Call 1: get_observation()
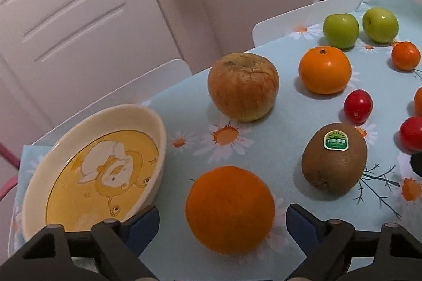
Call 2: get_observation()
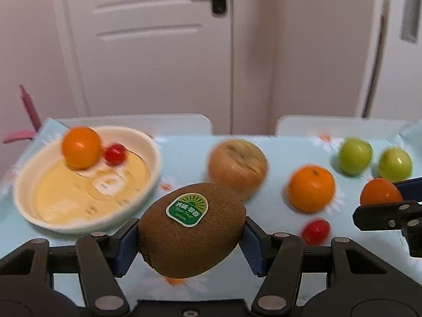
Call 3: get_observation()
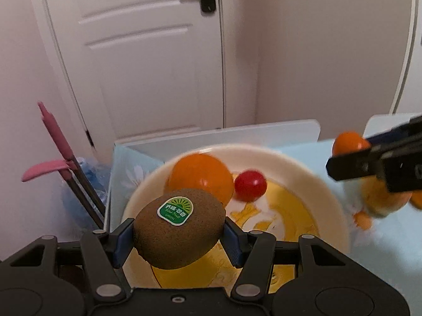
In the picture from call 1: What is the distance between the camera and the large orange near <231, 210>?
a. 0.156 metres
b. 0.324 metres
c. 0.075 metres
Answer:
a
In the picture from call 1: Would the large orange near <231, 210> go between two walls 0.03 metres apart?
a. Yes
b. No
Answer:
b
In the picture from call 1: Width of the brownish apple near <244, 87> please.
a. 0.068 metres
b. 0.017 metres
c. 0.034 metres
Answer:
a
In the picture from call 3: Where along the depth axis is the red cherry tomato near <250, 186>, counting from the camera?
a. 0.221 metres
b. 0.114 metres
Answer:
a
